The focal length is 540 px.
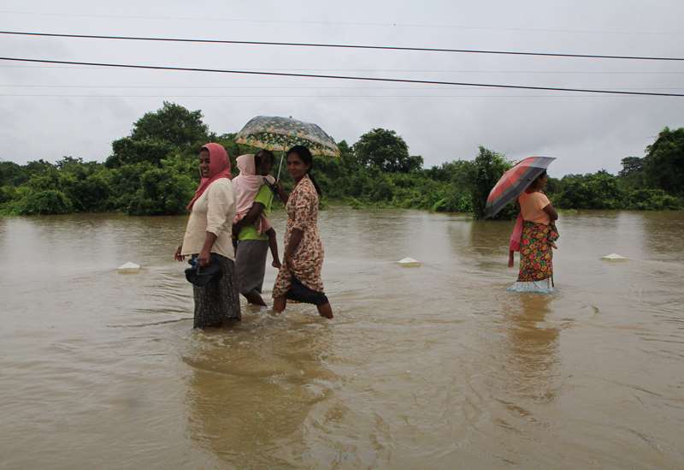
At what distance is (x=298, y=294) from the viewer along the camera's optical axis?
16.6 feet

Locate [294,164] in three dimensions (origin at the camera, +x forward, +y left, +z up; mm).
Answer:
(4996, 441, 651)

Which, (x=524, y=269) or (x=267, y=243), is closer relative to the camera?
(x=267, y=243)

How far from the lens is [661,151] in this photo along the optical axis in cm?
3419

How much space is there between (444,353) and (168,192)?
2239 centimetres

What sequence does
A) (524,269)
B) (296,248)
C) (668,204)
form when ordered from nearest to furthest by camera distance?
(296,248), (524,269), (668,204)

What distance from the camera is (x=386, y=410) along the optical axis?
309 centimetres

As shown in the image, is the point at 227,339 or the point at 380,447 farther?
the point at 227,339

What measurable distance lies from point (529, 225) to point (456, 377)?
3644 millimetres

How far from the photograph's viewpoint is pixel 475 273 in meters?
8.41

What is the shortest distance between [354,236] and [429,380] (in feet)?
36.2

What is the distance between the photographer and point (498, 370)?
379cm

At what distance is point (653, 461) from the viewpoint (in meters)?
2.51

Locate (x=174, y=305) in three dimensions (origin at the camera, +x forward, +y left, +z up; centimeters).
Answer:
(607, 189, -79)

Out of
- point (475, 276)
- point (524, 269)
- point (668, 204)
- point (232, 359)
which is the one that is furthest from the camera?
point (668, 204)

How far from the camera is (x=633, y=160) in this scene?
61438mm

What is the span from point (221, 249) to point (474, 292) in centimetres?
351

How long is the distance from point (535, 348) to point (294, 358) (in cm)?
192

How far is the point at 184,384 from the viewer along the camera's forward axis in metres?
3.50

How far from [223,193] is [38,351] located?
1918 mm

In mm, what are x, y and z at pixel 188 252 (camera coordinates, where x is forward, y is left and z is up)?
(4684, 1336, -156)

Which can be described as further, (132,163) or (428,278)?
(132,163)

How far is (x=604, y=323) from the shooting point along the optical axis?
5.19 metres
